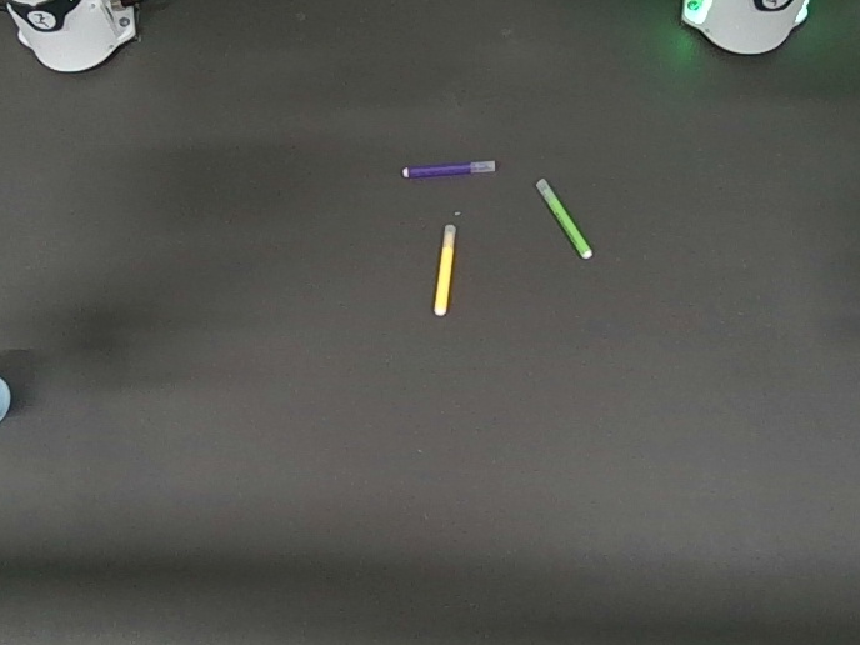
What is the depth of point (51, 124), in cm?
123.8
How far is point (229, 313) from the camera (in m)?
1.119
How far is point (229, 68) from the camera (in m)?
1.256
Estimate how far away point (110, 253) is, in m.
1.157
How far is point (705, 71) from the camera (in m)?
1.214
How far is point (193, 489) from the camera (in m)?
1.034
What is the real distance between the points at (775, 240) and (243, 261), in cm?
73.5
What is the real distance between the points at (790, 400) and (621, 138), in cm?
42.5
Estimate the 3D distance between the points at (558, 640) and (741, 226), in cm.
60.3
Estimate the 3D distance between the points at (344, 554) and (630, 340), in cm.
46.1
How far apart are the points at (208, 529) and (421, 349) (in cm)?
35.5
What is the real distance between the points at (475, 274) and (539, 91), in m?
0.309
